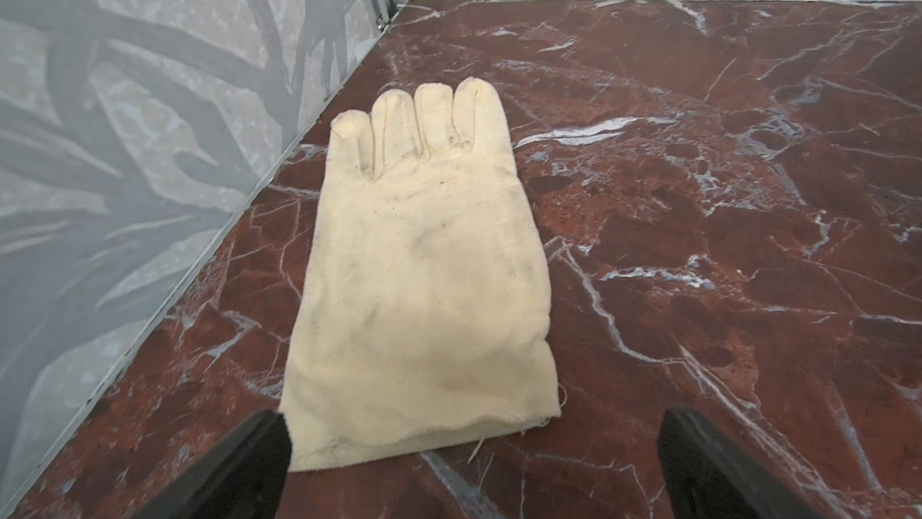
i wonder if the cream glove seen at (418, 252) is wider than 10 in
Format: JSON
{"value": false}
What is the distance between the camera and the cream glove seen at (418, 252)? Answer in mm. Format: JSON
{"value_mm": 231}
